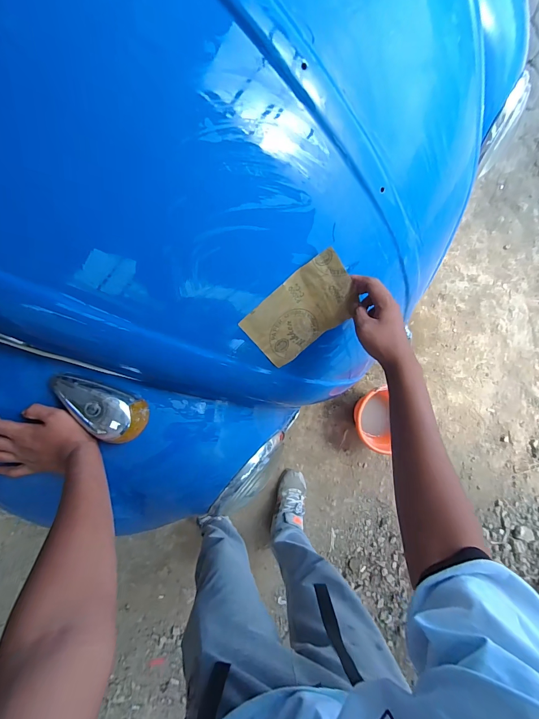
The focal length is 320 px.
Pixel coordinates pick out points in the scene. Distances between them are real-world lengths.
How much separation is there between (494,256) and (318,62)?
4.398 feet

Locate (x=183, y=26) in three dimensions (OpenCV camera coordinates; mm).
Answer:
(-94, -363, 352)

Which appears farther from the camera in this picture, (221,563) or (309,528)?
(309,528)

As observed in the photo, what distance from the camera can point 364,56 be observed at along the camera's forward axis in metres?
0.437

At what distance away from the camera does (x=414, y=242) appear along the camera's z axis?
56.6 cm

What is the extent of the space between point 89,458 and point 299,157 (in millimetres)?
480

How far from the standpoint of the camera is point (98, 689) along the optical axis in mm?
235

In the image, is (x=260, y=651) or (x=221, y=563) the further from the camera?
(x=221, y=563)

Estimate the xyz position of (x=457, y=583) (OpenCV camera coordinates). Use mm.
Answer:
(166, 197, 284)

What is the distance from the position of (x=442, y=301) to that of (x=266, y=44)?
1.217m

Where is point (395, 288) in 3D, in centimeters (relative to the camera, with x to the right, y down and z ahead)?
(22.8, -12.9, 58.6)

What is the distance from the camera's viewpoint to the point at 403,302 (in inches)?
25.37

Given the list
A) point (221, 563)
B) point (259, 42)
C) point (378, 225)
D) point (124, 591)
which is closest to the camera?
point (259, 42)

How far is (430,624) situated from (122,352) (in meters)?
0.498

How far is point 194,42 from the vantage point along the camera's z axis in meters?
0.359

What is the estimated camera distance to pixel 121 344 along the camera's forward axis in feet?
1.683

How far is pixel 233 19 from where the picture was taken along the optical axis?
1.191ft

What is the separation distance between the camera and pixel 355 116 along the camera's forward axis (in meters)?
0.437

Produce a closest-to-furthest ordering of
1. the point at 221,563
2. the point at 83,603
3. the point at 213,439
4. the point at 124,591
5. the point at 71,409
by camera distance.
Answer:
the point at 83,603 → the point at 71,409 → the point at 213,439 → the point at 221,563 → the point at 124,591

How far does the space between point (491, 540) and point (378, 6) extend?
165.0cm

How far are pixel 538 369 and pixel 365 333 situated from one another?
135.3 cm

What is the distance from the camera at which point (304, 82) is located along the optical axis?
15.68 inches

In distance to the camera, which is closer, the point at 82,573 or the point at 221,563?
the point at 82,573
